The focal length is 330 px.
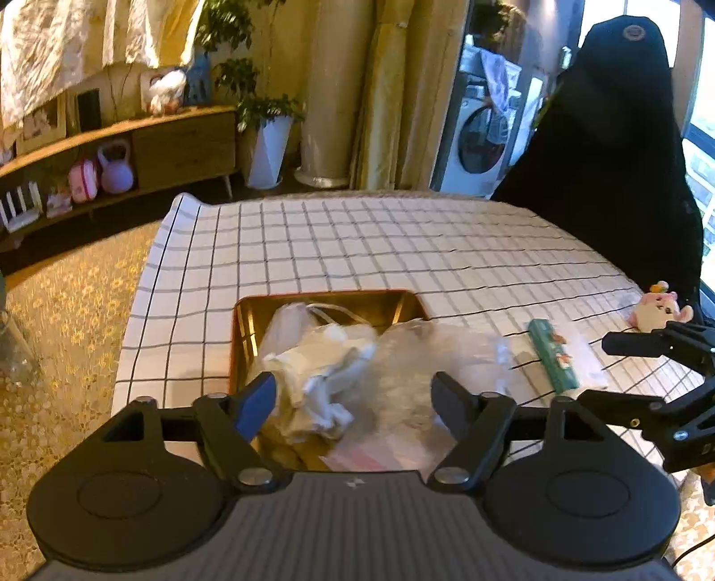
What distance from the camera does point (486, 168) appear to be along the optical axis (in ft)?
6.502

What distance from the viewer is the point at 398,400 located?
9.11 inches

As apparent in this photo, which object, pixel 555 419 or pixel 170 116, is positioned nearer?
pixel 555 419

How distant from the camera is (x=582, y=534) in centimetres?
3.5

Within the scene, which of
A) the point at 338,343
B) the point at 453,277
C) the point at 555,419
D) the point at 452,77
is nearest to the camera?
the point at 555,419

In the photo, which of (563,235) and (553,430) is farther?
(563,235)

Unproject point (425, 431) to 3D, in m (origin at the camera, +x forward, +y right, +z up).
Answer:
(0.215, 0.049, -0.092)

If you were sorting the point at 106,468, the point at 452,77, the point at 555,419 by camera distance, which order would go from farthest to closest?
the point at 452,77, the point at 555,419, the point at 106,468

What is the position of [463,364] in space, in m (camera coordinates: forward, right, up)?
(0.241, 0.082, -0.050)

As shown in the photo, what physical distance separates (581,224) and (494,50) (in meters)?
1.753

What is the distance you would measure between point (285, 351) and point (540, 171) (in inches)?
33.98

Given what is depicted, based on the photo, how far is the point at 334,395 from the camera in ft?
0.760

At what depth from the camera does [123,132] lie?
105.4cm

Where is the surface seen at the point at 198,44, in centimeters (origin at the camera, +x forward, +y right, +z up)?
(111.1, -73.6, 119.4)

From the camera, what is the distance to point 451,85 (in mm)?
1348

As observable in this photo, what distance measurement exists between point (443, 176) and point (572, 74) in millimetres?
1181

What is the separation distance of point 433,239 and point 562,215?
463 mm

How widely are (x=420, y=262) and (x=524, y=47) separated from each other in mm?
2236

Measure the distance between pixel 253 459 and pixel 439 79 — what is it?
1748 mm

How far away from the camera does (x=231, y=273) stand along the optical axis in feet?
1.368

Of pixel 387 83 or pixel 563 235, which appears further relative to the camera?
pixel 387 83

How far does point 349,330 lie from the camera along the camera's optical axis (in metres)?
0.272

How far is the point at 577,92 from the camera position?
24.94 inches
